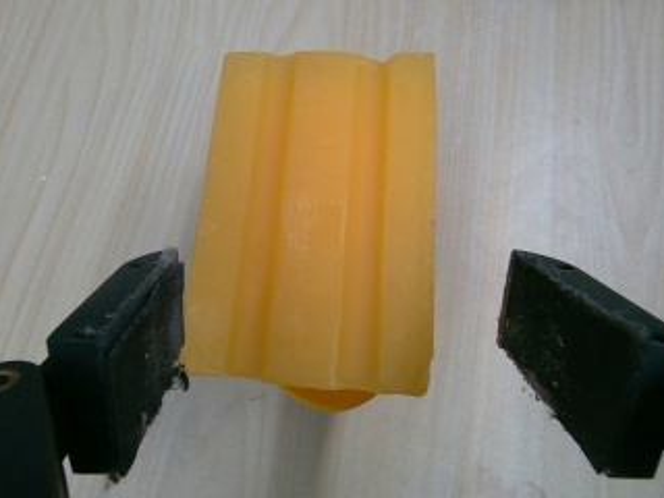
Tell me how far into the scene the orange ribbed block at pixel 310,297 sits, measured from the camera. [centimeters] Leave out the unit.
12.5
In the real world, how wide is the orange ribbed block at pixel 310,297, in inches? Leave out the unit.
2.7
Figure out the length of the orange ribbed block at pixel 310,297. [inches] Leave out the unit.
4.5
